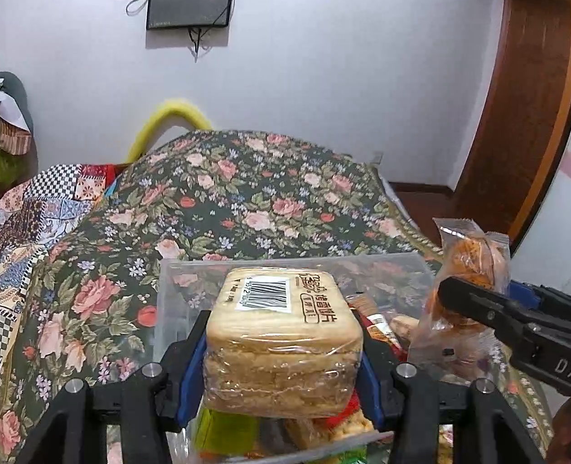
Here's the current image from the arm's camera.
Query: What's farther from the viewpoint: the point at column 373, row 155 or the point at column 253, row 214?
Result: point at column 373, row 155
Query: What's farther from the viewpoint: the point at column 450, row 146 or the point at column 466, row 316?
Result: point at column 450, row 146
Query: What's farther from the viewpoint: the point at column 419, row 171 or the point at column 488, row 206?
Result: point at column 419, row 171
Query: Give me the depth of the point at column 228, row 127. [meters]
Result: 1.42
